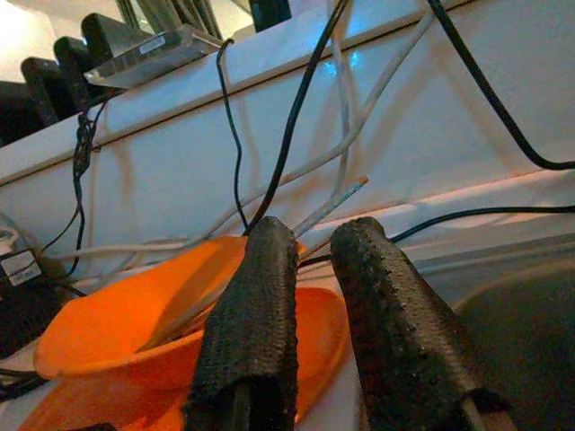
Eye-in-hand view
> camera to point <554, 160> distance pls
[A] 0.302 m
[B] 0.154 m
A
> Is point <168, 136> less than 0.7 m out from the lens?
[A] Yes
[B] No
A
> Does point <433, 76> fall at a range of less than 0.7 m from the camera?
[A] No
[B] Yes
B
